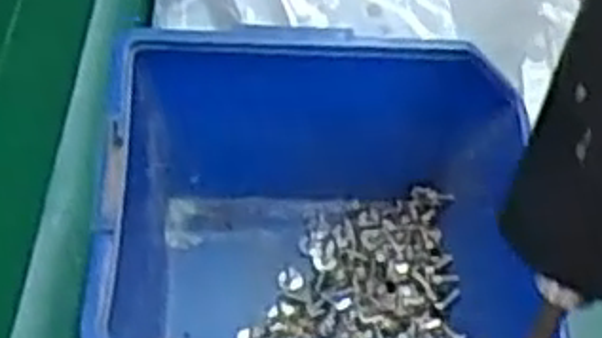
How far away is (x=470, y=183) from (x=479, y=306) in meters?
0.043

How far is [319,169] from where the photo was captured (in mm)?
367

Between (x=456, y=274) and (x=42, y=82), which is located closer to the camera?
(x=456, y=274)

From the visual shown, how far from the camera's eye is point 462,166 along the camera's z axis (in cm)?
36.1

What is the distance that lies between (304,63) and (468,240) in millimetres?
72

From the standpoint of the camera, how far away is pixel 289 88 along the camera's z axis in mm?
349

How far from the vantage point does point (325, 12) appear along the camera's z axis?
359mm

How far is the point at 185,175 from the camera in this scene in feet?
1.203

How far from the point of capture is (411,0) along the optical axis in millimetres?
367

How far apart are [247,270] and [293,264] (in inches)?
0.56

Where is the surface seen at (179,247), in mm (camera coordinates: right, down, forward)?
(-38, 25, 360)

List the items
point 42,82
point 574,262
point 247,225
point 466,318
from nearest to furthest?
point 574,262 < point 466,318 < point 247,225 < point 42,82

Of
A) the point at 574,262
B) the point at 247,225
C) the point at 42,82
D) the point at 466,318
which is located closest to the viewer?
the point at 574,262

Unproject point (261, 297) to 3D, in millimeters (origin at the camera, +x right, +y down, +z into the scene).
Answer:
(-12, 39, 348)

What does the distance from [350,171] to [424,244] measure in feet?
0.109

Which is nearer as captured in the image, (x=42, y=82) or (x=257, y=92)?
(x=257, y=92)

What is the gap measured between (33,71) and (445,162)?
12.59 inches

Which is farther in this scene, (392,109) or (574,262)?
(392,109)

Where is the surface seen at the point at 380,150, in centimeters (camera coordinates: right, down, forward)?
(2.5, -0.6, 36.2)

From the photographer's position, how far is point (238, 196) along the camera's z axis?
0.371 metres

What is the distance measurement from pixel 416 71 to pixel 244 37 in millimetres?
52

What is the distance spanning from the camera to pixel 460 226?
0.352 m

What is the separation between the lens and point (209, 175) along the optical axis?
367 mm
